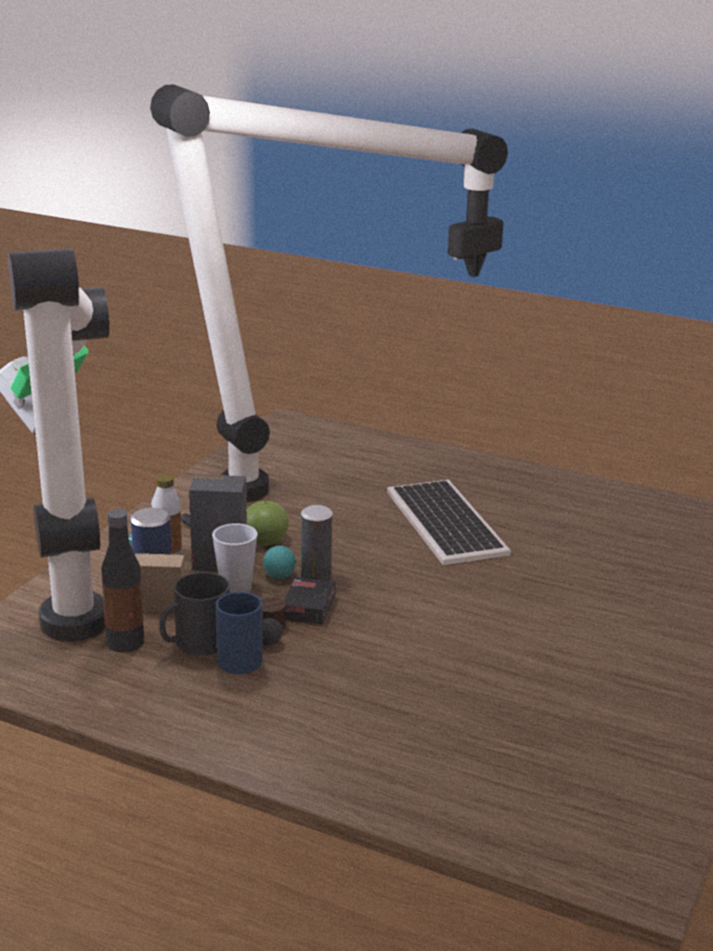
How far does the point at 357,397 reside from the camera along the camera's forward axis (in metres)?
5.38

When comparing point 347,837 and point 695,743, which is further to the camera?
point 695,743

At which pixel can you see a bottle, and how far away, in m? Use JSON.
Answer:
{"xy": [122, 588], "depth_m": 2.043}

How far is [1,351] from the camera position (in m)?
5.76

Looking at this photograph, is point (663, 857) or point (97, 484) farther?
point (97, 484)

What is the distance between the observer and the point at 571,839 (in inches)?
67.85

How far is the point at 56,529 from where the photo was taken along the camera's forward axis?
6.696 ft

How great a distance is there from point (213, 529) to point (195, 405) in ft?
9.91

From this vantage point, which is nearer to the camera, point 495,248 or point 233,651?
point 233,651

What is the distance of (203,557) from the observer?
2318mm

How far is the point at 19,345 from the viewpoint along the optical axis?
5837 mm

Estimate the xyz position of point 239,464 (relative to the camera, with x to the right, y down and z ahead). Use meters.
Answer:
(-0.224, -0.021, 2.556)

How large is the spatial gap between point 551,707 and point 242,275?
5.11m

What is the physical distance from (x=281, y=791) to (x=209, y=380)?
3834mm

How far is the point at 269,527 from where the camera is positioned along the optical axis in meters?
2.37

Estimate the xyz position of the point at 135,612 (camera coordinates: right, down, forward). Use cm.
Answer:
(-34.5, 21.3, 207.2)

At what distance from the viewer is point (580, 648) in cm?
213.0

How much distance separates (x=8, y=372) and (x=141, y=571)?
464 millimetres
